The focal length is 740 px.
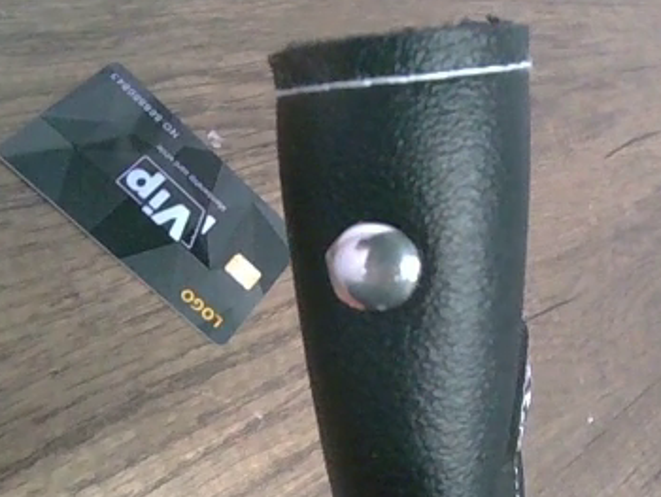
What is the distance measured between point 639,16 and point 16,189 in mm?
408

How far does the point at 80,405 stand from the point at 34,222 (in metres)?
0.054

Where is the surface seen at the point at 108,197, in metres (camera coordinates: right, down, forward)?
(-0.067, -0.015, 0.236)

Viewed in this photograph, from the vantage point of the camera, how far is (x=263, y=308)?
9.83 inches

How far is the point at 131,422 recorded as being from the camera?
0.214m

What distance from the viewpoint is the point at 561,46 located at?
1.350 ft

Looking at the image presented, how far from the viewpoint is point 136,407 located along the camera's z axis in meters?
0.216

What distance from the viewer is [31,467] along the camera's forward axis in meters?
0.196

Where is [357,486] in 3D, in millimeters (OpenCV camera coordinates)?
(2, 21, 62)

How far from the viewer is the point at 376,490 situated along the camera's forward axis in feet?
0.201

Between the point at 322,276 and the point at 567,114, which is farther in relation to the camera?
the point at 567,114

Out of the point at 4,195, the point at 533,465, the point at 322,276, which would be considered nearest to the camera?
the point at 322,276

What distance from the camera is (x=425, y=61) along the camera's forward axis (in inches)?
2.06

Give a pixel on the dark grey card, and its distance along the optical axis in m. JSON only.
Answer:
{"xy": [148, 203], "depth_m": 0.242}

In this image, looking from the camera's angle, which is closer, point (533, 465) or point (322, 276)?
point (322, 276)

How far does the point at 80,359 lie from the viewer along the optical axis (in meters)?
0.213

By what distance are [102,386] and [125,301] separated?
27mm
